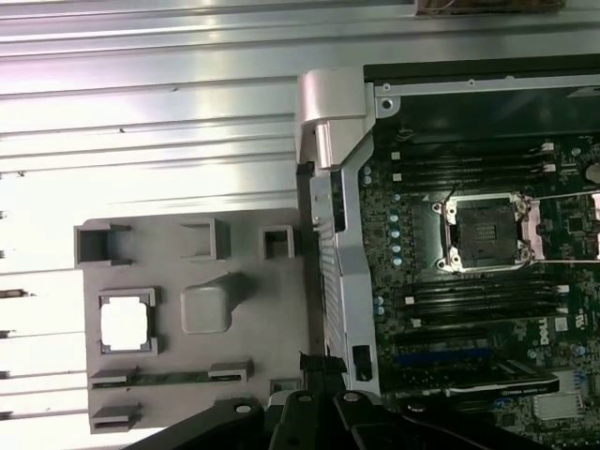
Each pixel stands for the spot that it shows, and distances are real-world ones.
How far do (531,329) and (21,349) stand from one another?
19.93 inches

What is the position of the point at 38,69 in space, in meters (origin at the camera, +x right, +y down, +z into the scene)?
(-0.268, -0.166, 0.378)

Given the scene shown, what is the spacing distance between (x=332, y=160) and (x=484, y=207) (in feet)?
0.72

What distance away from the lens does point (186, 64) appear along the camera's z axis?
38.2cm

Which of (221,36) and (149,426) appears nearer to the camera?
(149,426)

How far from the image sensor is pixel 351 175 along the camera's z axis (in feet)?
0.74

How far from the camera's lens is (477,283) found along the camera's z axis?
1.179 ft

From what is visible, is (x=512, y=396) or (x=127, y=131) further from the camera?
(x=127, y=131)

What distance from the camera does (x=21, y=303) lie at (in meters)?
0.37

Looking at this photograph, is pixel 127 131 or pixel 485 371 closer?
pixel 485 371

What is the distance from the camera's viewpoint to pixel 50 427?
36.5 centimetres

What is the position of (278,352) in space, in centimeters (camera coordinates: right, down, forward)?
(-1.9, 12.1, 36.6)

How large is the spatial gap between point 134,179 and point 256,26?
0.20 m

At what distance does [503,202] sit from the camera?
362 millimetres

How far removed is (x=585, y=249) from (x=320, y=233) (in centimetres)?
26.9

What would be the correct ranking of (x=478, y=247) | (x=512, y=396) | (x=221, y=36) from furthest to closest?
(x=221, y=36) > (x=478, y=247) > (x=512, y=396)

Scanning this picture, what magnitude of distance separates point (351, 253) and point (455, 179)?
0.653 feet

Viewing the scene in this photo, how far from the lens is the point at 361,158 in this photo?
22.7cm

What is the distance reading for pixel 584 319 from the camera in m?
0.36

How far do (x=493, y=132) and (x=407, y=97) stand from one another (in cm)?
17.5

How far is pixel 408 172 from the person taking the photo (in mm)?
361

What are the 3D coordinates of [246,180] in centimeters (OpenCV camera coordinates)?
(-5.3, -5.1, 37.8)

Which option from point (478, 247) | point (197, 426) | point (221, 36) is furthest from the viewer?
point (221, 36)
